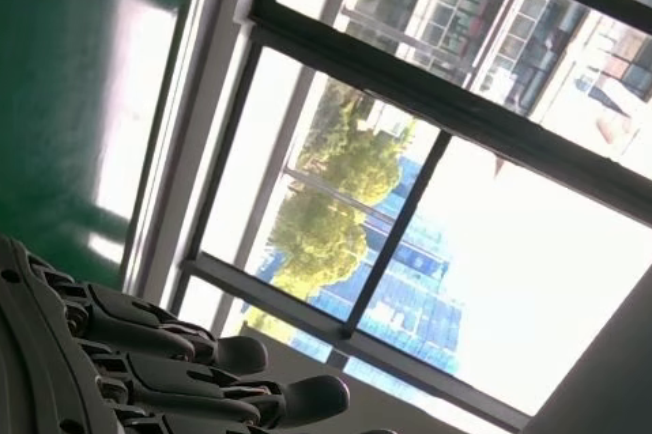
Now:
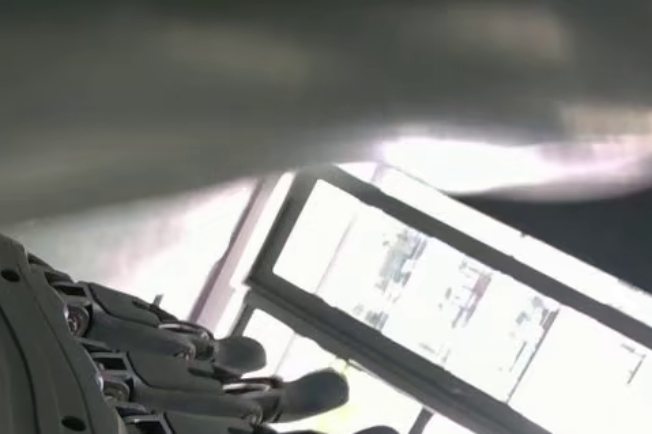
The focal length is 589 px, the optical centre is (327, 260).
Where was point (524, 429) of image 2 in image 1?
[542, 142]
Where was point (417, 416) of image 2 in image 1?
[432, 145]
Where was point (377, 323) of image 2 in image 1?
[388, 47]
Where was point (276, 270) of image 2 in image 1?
out of view
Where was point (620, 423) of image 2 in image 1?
[635, 126]
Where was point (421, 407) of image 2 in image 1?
[439, 130]
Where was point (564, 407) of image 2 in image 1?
[581, 116]
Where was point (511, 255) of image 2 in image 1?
out of view
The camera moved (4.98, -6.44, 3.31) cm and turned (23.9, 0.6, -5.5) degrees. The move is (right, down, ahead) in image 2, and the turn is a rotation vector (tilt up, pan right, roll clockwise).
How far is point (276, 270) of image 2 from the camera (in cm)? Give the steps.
Same point in image 1: out of view, so can't triangulate
Estimated depth: about 246.6 cm
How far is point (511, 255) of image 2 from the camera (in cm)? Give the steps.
Same point in image 1: out of view, so can't triangulate
Estimated depth: about 224.6 cm
